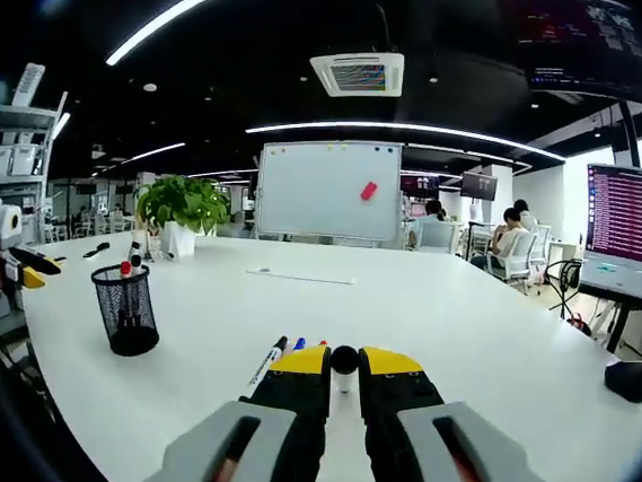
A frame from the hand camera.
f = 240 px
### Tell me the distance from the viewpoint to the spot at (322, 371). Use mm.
approx. 82 millimeters

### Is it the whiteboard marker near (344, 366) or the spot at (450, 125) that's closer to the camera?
the whiteboard marker near (344, 366)

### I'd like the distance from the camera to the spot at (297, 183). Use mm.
approx. 1468 millimeters

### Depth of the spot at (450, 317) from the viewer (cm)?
approx. 36.1 centimeters

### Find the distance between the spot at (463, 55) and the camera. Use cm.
approx. 163.6 centimeters

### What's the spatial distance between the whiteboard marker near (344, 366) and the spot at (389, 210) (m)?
approx. 1.328 meters

